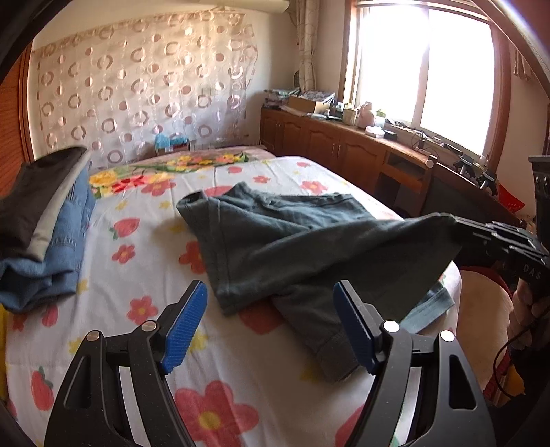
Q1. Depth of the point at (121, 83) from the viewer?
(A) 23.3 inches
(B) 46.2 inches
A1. (B)

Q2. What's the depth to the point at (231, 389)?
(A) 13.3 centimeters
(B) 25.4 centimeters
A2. (A)

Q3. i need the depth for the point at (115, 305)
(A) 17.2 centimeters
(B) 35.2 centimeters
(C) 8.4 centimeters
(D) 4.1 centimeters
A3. (A)

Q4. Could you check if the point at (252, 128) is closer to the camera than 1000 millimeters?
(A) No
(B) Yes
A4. (A)

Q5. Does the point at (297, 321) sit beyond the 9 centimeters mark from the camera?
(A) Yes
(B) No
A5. (A)

